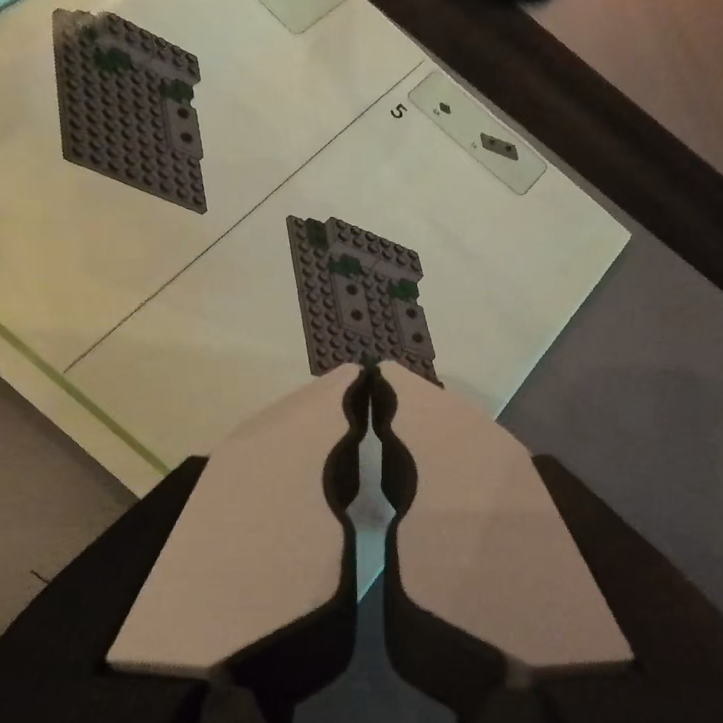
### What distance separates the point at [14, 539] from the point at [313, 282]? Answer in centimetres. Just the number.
11

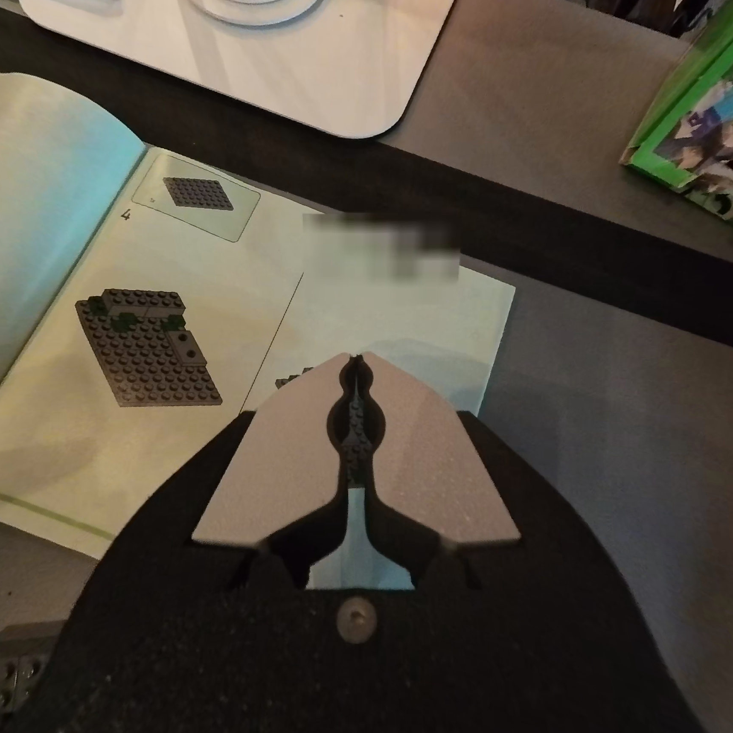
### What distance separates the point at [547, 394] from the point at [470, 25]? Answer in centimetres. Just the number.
23

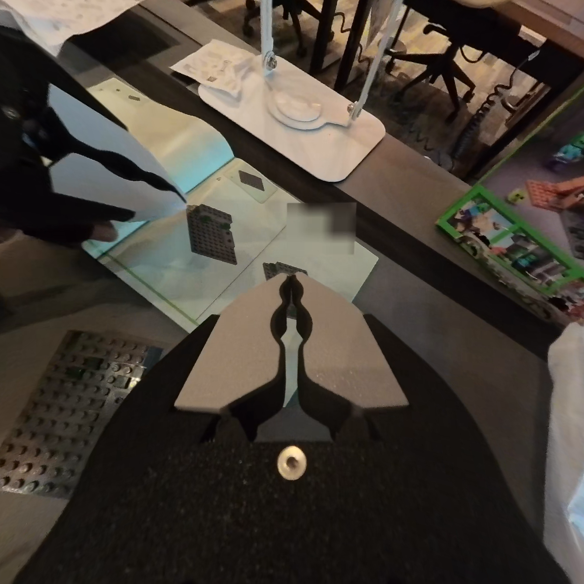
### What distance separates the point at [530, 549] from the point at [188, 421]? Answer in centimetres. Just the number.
7

